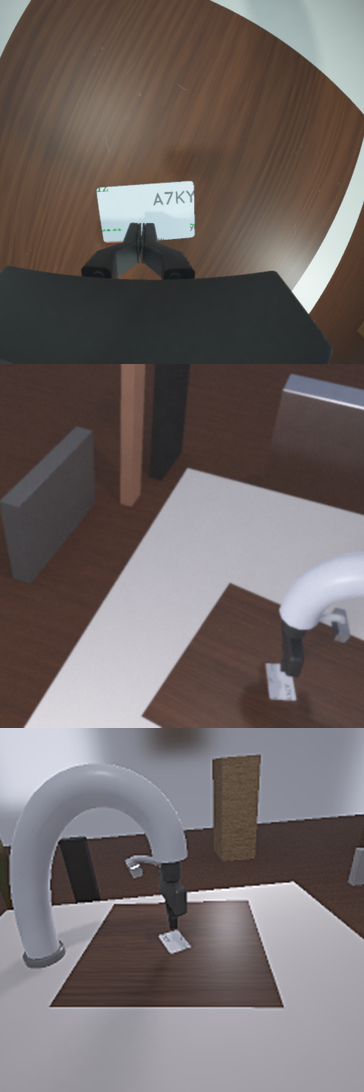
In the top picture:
The approach depth from the fingertips to the card is about 4.2 cm.
The sideways correction needed to align the end effector with the card is 0.3 cm to the right.
